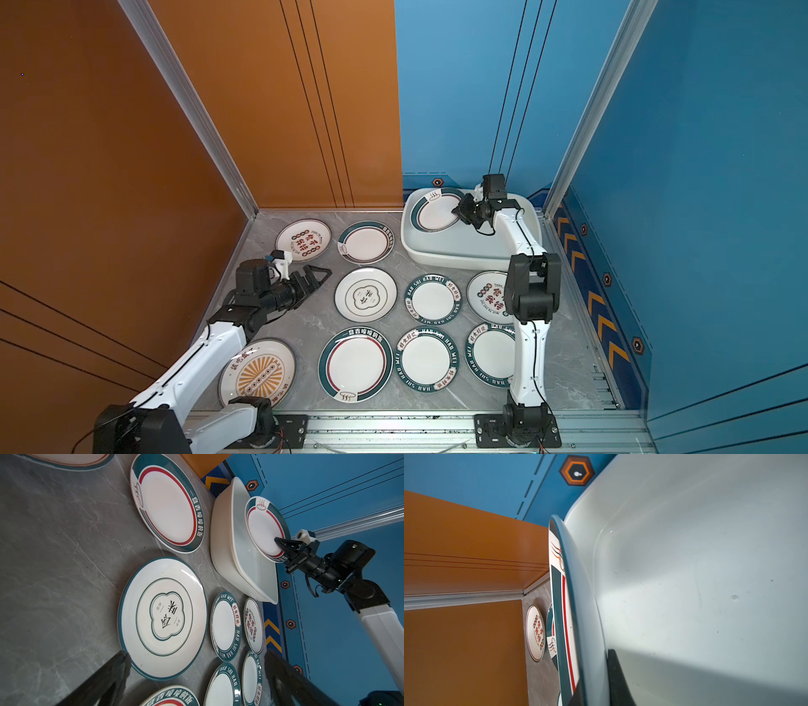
> Compute the distance from the fingertips to the plastic bin at [223, 545].
31.7 cm.
